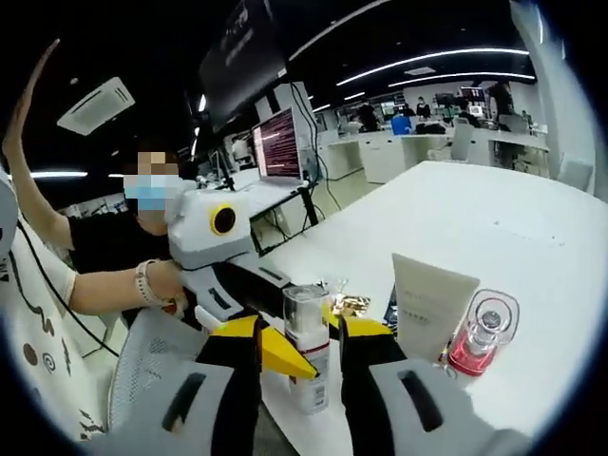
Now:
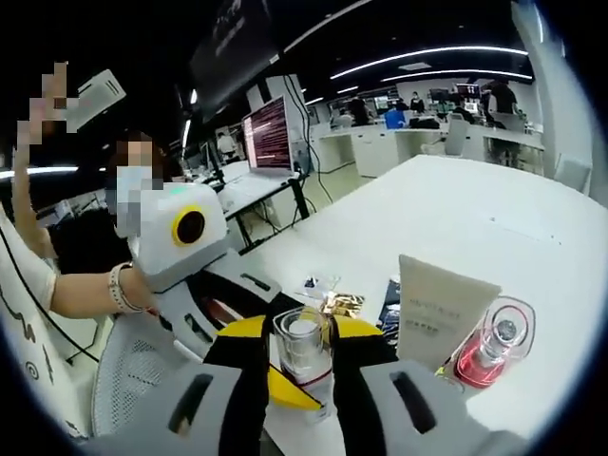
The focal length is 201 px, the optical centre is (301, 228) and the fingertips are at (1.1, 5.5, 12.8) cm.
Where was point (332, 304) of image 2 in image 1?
[340, 305]
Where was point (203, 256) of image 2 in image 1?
[231, 248]
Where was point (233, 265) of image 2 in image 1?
[252, 260]
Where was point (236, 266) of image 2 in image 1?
[254, 261]
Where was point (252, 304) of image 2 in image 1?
[266, 290]
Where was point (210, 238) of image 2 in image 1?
[239, 232]
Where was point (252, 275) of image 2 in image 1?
[267, 268]
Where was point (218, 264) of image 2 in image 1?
[240, 258]
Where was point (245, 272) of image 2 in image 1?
[262, 266]
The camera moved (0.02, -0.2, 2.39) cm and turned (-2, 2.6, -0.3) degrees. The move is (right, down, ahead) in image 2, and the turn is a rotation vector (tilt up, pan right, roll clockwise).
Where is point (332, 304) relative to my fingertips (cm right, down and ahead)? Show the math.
Match in image 1: (340, 305)
Lens distortion: small
With the camera's turn undone = (340, 305) rotated by (2, -2.6, 0.3) degrees = (330, 297)
Shift in y = 297 - 304 = -7 px, too small to triangulate
Depth ≈ 30.3 cm
Right of the camera ≈ 4.9 cm
Down from the camera ≈ 12.2 cm
Offset = (right, down, depth) - fingertips = (4.9, 12.2, 30.3) - (1.1, 5.5, 12.8) = (3.8, 6.7, 17.5) cm
Between the fingers? no
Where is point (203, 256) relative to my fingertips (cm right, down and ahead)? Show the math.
Match in image 1: (231, 248)
Lens distortion: too large to triangulate
Depth ≈ 13.6 cm
Right of the camera ≈ -7.2 cm
Down from the camera ≈ 2.0 cm
Offset = (right, down, depth) - fingertips = (-7.2, 2.0, 13.6) - (1.1, 5.5, 12.8) = (-8.3, -3.5, 0.8) cm
Between the fingers? no
